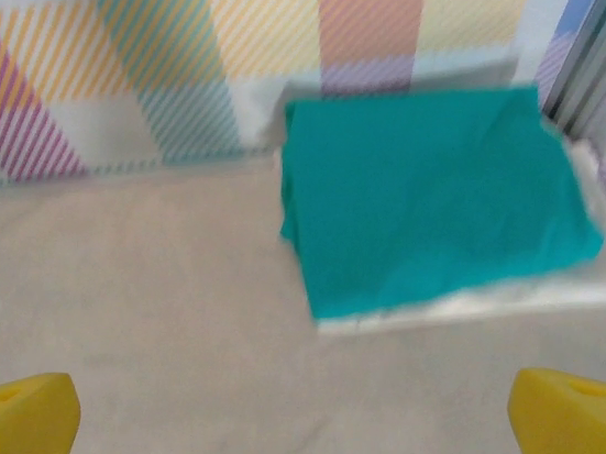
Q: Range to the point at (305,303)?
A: Somewhere near 0.350 m.
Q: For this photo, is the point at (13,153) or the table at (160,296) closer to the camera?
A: The table at (160,296) is closer.
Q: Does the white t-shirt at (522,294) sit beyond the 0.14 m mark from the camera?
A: Yep.
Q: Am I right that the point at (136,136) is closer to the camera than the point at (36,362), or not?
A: Nope.
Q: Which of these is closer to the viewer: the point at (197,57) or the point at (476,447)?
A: Going with the point at (476,447).
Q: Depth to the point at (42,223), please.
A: 0.413 m.
